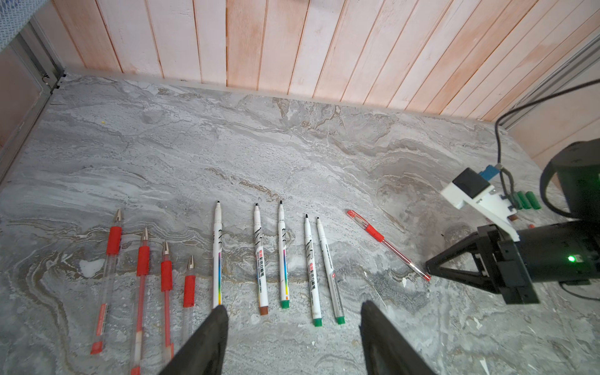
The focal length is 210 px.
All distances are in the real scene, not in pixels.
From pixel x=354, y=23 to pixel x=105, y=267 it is 54 centimetres.
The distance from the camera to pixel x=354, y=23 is 41 centimetres.
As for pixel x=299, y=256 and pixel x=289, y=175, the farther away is pixel x=289, y=175.
